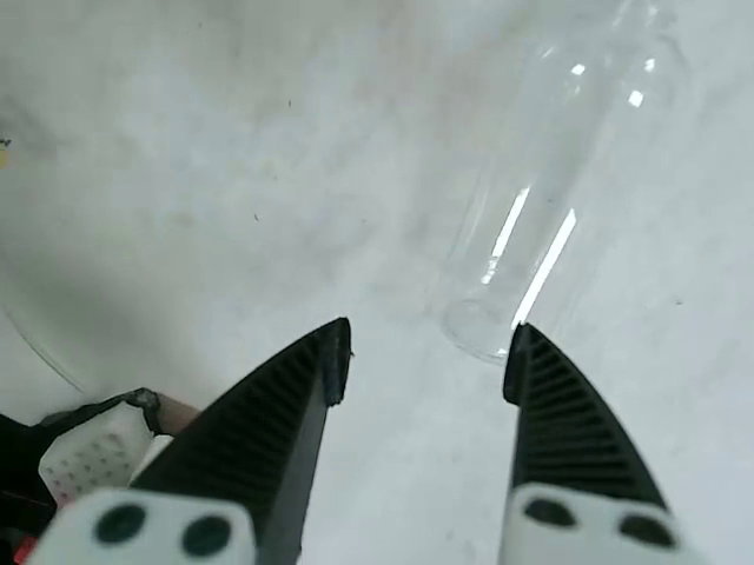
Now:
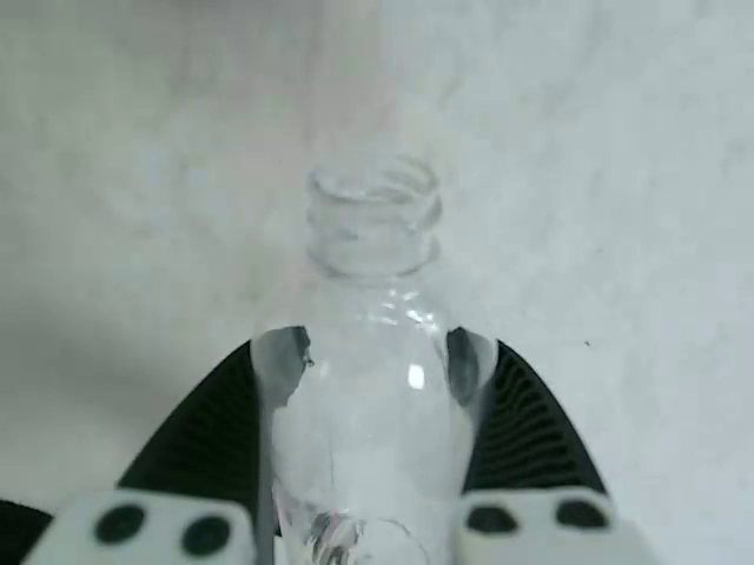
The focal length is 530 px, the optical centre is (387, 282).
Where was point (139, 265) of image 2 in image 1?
[86, 192]
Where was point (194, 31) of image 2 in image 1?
out of view
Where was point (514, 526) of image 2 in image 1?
on the gripper
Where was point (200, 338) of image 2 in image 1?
[149, 272]
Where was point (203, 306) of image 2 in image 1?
[151, 240]
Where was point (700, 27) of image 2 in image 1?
out of view
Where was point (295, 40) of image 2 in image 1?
out of view
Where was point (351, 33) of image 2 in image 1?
out of view
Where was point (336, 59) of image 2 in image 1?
out of view
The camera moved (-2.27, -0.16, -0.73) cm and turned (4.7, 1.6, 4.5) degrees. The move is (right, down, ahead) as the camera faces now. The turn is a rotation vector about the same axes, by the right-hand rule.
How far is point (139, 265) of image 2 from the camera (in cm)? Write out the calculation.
In image 1: (86, 192)
Lens distortion: small
Corrected for the turn = (86, 192) rotated by (-4.7, -1.6, -4.5) degrees = (64, 260)
Parallax in x = 64 − 139 = -75 px
Pixels from centre = 64 − 387 = -323 px
Depth = (focal length × move right − pixels from centre × move ahead) ÷ parallax = (530 × (-2.27) − (-323) × (-0.73)) ÷ (-75) = (-1203.1 − 235.79) ÷ (-75) = -1438.89 ÷ (-75) = 19.2 cm
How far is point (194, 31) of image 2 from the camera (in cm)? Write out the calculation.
In image 1: out of view, so can't triangulate
Estimated depth ≈ 16.2 cm
